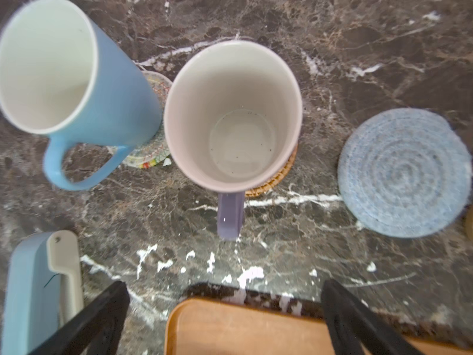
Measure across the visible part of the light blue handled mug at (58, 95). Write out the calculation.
Physical span ≈ 8.4 cm
Edge pixels: (19, 128), (118, 46)
Span in the image = sqrt((118 - 19)^2 + (128 - 46)^2) = 129 px
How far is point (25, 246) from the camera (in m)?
0.213
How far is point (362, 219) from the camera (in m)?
0.185
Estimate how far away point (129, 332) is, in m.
0.235
